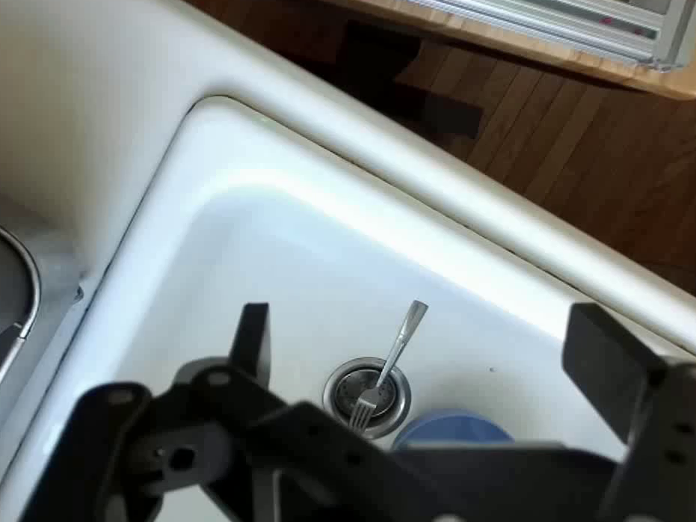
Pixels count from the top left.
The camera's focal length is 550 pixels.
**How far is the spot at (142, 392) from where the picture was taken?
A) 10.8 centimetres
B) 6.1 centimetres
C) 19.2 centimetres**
A

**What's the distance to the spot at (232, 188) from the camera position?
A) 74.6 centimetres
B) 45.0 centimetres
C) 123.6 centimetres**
B

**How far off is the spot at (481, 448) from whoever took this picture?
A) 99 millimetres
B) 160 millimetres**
A

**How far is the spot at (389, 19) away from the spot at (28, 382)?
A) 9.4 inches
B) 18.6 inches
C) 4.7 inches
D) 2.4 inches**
B

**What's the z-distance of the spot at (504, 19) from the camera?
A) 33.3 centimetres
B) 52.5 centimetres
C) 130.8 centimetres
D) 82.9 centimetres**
B

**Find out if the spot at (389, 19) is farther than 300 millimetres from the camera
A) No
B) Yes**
B

